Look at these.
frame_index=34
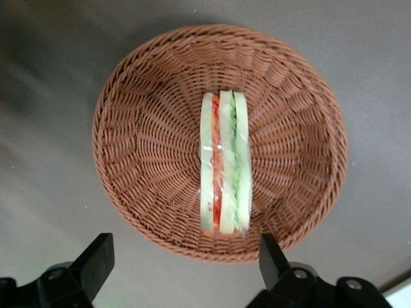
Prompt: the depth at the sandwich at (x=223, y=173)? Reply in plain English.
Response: Maybe 23.9 centimetres.

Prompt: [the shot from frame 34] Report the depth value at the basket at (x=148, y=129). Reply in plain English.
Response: That's 32.6 centimetres.

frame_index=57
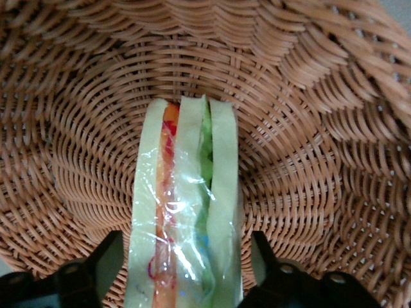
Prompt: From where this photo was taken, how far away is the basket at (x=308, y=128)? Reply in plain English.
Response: Looks like 14.3 centimetres.

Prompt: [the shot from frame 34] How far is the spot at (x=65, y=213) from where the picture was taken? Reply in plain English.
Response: It's 42.8 centimetres away.

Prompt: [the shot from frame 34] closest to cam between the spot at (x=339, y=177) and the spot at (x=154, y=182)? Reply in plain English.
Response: Going with the spot at (x=339, y=177).

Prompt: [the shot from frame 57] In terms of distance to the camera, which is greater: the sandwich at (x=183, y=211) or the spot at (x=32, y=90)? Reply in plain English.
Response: The spot at (x=32, y=90) is more distant.

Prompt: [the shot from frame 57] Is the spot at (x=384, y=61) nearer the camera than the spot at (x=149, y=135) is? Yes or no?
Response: Yes.

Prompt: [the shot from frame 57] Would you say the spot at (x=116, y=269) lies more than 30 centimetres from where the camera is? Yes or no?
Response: No.

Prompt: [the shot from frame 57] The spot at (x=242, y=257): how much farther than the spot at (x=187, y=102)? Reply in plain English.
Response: I'd say 7.5 centimetres.

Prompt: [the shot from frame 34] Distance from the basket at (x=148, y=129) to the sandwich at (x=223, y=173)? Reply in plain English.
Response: Roughly 13.7 centimetres.

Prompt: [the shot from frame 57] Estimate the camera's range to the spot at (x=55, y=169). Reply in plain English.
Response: Roughly 19.5 centimetres from the viewpoint.

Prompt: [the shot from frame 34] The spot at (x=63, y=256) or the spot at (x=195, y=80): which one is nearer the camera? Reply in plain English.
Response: Going with the spot at (x=195, y=80).

